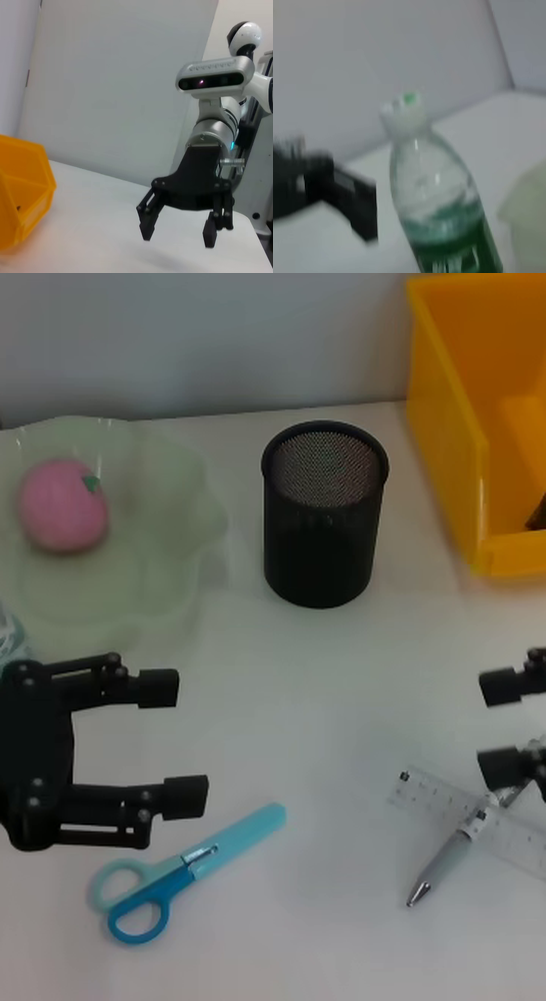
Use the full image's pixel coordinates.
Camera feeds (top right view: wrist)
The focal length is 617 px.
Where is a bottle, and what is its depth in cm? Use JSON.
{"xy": [448, 230], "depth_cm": 42.1}
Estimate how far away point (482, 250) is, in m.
0.432
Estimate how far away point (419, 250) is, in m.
0.437
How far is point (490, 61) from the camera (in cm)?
91.6
